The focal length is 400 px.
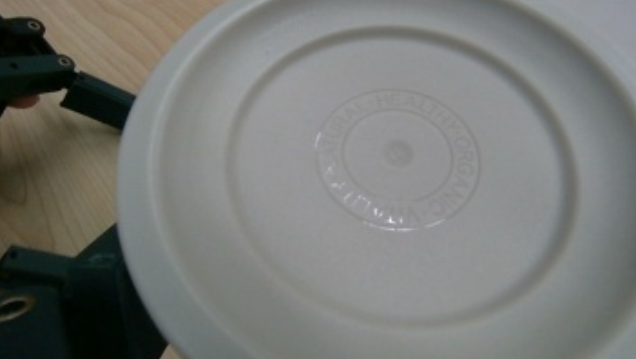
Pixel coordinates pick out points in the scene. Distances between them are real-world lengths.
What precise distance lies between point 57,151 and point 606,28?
29.7cm

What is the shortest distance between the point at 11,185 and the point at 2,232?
0.030 meters

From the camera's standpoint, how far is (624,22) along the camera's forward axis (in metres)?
0.170

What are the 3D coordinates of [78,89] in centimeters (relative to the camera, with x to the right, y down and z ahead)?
(-12.3, -4.6, 20.8)

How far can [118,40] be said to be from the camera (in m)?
0.291

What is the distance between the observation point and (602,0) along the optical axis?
172 millimetres

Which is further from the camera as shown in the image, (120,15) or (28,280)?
(120,15)

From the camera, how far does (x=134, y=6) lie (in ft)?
1.034

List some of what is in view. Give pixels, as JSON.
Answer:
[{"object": "round cream plastic plate", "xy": [408, 176]}]

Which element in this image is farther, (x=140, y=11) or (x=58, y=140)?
(x=140, y=11)

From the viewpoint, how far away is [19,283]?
153mm

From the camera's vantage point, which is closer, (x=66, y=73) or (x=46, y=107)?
(x=66, y=73)

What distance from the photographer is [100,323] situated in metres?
0.065

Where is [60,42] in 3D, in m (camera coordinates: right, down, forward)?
(-0.185, -0.099, 0.292)

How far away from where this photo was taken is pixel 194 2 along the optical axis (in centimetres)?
31.7

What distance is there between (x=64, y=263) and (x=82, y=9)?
0.792 feet

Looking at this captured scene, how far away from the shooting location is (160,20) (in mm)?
304
